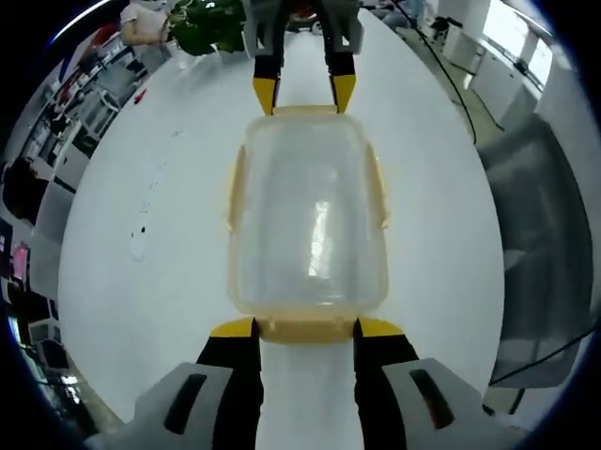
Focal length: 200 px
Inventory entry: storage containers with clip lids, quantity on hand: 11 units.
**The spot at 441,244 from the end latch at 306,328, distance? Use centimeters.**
20.9cm

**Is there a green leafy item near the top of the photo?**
Yes, a green leafy item is visible near the top of the photo.

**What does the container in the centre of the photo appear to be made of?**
Translucent plastic

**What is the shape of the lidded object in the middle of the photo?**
It is rectangular with rounded corners.

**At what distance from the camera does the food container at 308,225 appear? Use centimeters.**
19.3cm

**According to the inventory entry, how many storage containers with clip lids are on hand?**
The inventory entry lists 11 units on hand.

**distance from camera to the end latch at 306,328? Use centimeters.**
10.9cm

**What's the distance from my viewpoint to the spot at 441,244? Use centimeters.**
21.5cm

